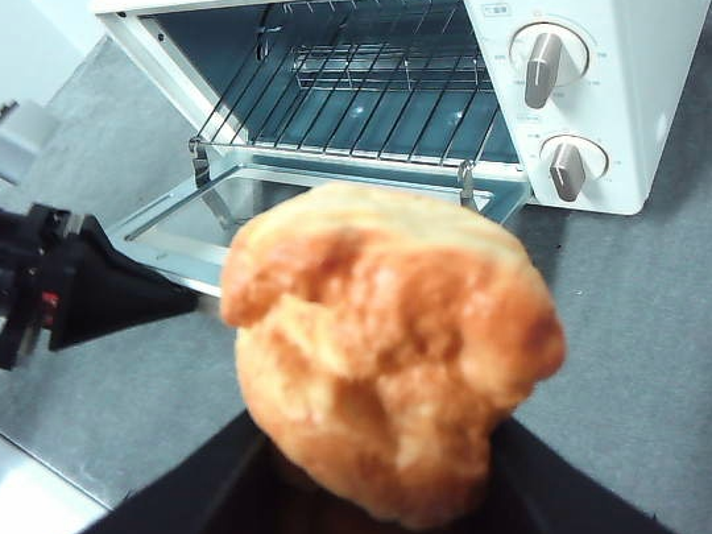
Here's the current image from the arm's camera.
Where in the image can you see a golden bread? (x=385, y=347)
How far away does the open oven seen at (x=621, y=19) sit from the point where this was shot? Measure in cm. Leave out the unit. 25
